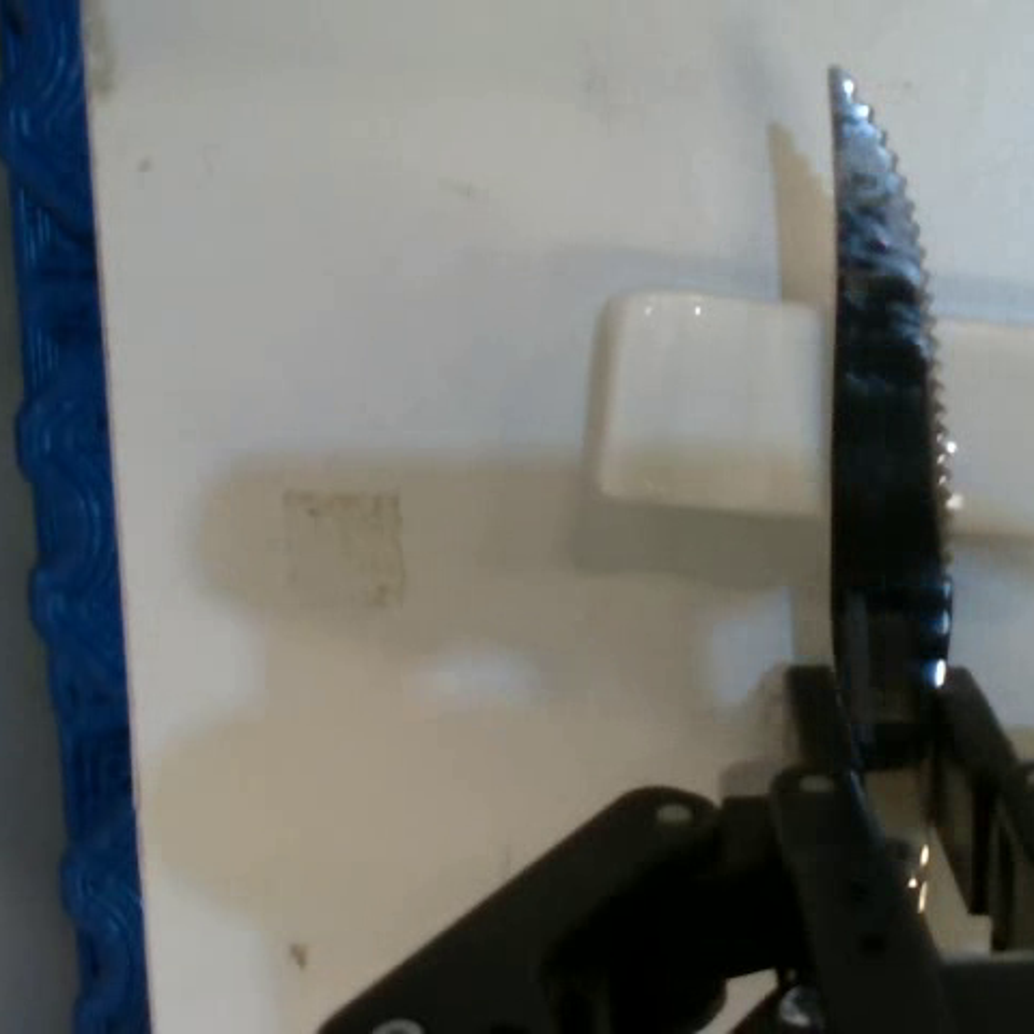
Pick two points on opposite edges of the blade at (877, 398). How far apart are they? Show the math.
Actual size ≈ 1.4 cm
Opposite edges: (833, 398), (937, 398)
Apparent size = 937 - 833 = 104 px
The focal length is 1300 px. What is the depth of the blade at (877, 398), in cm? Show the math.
Distance = focal length * actual size / apparent size = 1300 * 1.4 / 104 = 17.5 cm
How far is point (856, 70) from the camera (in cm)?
19.8
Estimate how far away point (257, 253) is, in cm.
20.7
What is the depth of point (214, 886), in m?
0.22
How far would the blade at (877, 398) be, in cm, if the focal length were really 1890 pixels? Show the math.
Distance = focal length * actual size / apparent size = 1890 * 1.4 / 104 = 25.4 cm
